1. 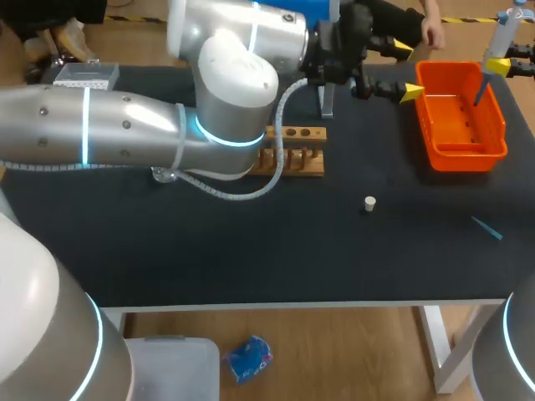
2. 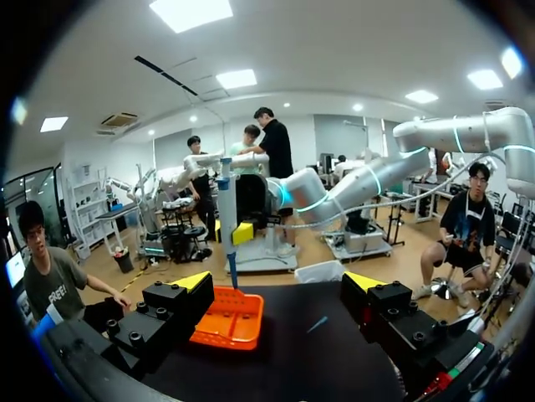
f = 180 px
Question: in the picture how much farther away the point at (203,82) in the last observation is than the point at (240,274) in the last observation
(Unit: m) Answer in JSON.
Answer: {"result_m": 0.31}

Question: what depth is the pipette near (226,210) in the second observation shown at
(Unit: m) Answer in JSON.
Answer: {"result_m": 0.25}

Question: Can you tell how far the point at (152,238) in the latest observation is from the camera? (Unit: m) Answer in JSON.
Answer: {"result_m": 2.08}

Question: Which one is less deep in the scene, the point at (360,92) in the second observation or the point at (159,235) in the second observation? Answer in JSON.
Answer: {"result": "point at (159,235) in the second observation"}

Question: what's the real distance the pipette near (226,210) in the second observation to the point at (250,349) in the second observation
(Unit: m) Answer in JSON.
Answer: {"result_m": 0.33}

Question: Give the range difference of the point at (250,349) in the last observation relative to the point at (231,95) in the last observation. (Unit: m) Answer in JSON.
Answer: {"result_m": -2.66}

